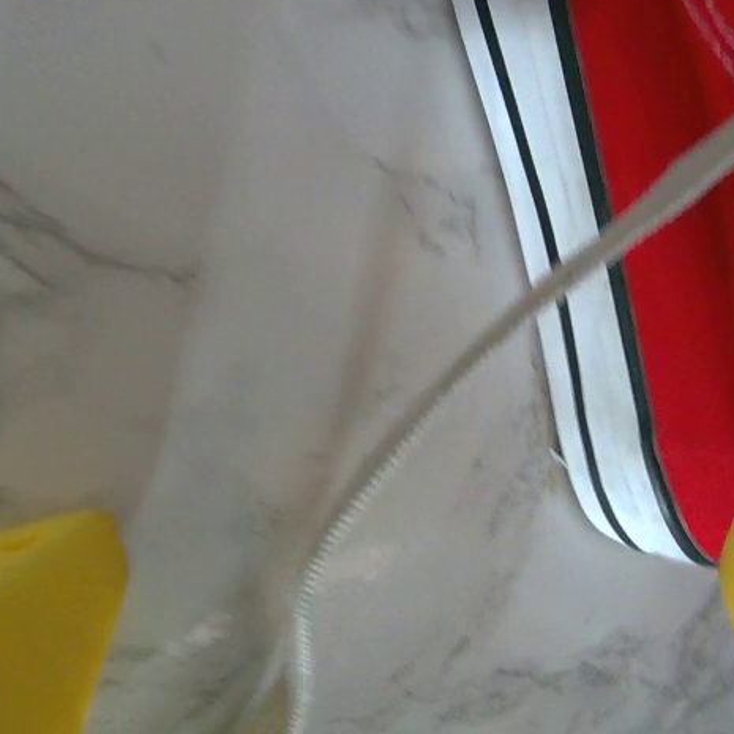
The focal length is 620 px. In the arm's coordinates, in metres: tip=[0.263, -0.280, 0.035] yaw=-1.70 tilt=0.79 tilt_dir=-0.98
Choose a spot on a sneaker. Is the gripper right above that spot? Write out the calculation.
Sneaker: at (703, 414)
Going straight down, the gripper lands at: (336, 505)
Offset right in the image: about 0.062 m
Offset up in the image: about 0.017 m
Image right, in the arm's axes = (cos(yaw), sin(yaw)) = (cos(-1.70), sin(-1.70)) = (-0.129, -0.992)
Image up, in the arm's axes = (-sin(yaw), cos(yaw)) = (0.992, -0.129)
Move = offset right * image right + offset up * image up = 0.062 * (-0.129, -0.992) + 0.017 * (0.992, -0.129) = (0.009, -0.064) m
New position = tip + move = (0.263, -0.280) + (0.009, -0.064) = (0.272, -0.344) m
Distance to move = sqrt(0.009^2 + (-0.064)^2) = 0.065 m
Lined up (within 0.02 m)? 0.065 >= 0.02, so no
